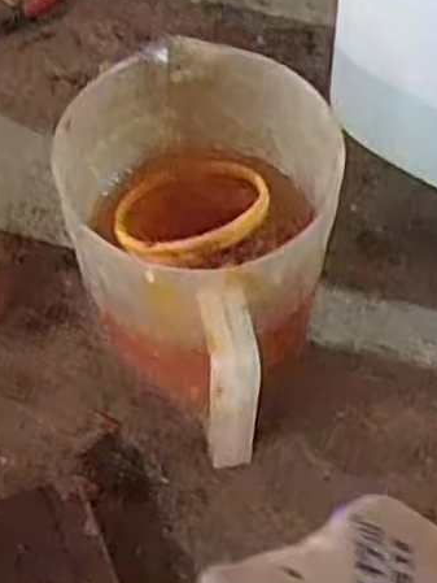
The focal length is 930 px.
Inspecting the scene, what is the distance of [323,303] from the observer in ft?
2.096

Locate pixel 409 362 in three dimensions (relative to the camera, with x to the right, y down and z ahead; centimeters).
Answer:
(12.5, 4.7, 61.0)

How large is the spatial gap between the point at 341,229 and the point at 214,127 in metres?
0.185

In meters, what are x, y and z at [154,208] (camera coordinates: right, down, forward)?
(-0.037, -0.048, 0.547)

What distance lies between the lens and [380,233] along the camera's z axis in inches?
26.34

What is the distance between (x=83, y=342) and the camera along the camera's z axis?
62.4cm

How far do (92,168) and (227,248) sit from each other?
0.084 meters

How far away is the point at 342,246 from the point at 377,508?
331 mm

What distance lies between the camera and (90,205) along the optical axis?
49.9 centimetres

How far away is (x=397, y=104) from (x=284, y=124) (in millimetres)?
152

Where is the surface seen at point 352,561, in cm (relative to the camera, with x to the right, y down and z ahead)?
(4.8, 9.6, 32.5)

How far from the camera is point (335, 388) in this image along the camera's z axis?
0.599m

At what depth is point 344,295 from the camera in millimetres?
641

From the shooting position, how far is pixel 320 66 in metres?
0.763

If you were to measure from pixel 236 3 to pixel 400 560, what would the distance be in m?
0.569

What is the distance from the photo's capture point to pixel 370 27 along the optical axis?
58.2cm

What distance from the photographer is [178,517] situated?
0.559m

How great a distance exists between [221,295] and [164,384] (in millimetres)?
118
